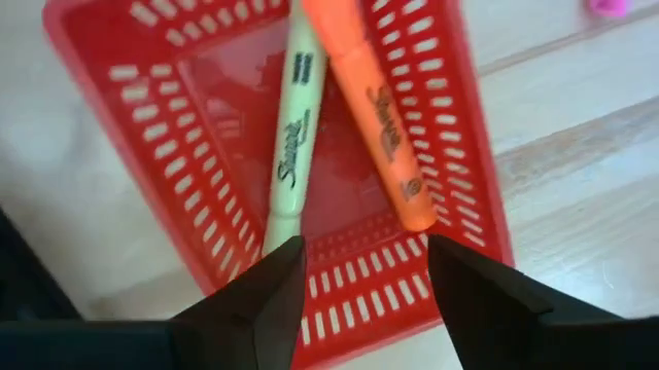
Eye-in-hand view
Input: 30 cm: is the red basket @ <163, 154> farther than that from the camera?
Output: No.
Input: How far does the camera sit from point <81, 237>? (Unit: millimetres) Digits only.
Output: 181
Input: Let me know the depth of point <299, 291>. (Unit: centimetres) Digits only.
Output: 9
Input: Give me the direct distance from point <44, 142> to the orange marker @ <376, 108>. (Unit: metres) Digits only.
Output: 0.16
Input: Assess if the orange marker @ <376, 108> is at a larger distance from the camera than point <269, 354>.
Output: Yes.
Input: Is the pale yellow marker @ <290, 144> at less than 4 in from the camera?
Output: No.
